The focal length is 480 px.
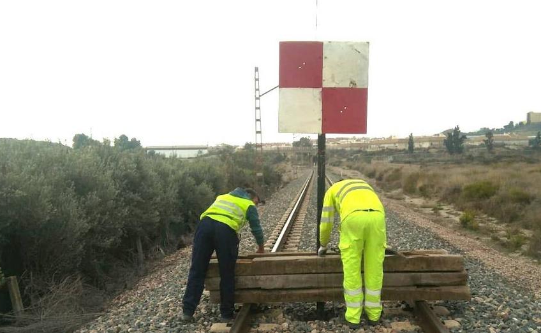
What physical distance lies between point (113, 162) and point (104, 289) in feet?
13.2

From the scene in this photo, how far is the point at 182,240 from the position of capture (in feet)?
41.7

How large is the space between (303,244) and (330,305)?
158 inches

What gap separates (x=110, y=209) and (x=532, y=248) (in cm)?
951

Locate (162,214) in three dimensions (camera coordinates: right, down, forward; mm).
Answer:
(-2677, 1198, 12117)

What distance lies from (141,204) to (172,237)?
198cm

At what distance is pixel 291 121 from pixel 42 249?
4379mm

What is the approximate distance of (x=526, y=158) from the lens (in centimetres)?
4906

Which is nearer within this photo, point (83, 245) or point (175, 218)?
point (83, 245)

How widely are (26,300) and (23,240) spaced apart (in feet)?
2.80

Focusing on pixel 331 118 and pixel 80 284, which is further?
pixel 80 284

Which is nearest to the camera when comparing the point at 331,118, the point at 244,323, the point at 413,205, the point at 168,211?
the point at 244,323

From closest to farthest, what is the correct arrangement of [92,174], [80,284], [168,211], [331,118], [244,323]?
[244,323], [331,118], [80,284], [92,174], [168,211]

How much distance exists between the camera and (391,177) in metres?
38.7

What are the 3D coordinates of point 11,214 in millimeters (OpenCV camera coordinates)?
(-3487, 654, 6695)

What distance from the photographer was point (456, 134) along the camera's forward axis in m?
72.2

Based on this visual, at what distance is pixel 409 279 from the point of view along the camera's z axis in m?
5.01

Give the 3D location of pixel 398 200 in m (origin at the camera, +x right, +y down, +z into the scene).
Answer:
(6.79, 1.83, 25.15)

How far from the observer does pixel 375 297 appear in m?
4.69

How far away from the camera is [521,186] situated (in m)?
20.6

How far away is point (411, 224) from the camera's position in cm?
1338

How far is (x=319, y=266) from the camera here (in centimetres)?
509

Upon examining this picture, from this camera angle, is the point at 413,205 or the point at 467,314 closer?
the point at 467,314
